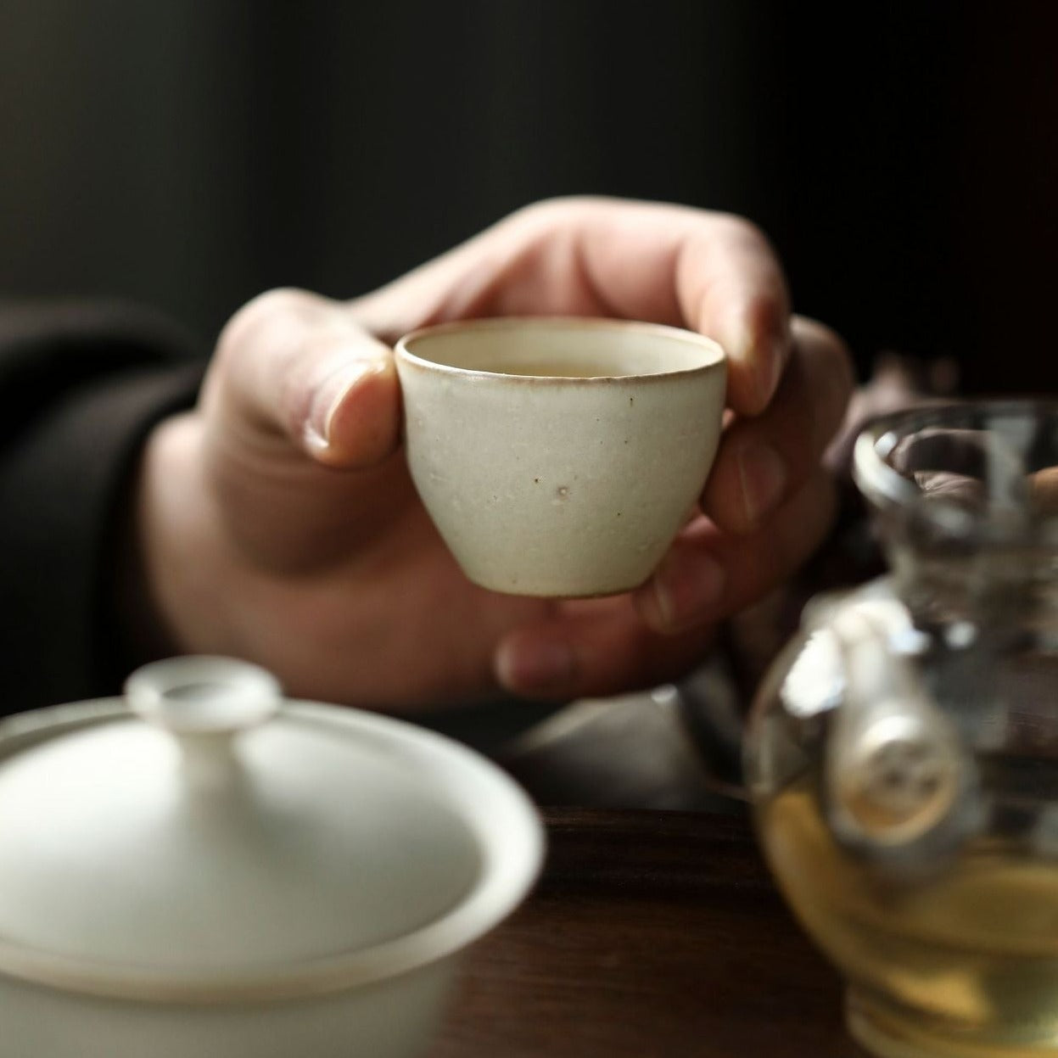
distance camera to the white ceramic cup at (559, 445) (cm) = 40
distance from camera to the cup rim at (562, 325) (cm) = 45
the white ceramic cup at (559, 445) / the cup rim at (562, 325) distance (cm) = 6
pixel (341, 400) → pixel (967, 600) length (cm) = 13
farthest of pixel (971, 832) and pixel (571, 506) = pixel (571, 506)
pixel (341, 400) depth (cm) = 43
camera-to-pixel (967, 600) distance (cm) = 35
